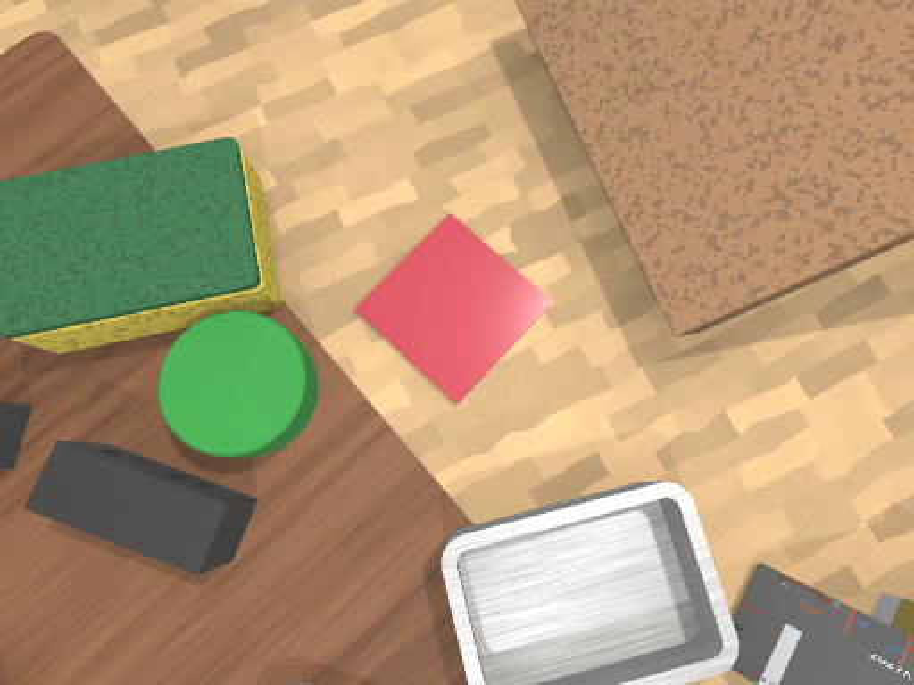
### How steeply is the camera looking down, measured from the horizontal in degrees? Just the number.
78

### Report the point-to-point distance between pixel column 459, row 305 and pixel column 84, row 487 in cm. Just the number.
15.4

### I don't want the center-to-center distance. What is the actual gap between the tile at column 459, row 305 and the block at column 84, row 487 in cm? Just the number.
8.2

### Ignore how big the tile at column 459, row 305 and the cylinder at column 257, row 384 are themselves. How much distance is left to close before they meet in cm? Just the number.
2.6

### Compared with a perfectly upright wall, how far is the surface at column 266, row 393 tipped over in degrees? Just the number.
90

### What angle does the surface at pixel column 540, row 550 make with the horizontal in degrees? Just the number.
0

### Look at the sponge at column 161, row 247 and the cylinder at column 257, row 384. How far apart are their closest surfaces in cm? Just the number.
0.4

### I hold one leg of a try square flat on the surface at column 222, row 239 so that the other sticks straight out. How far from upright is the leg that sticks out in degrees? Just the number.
0

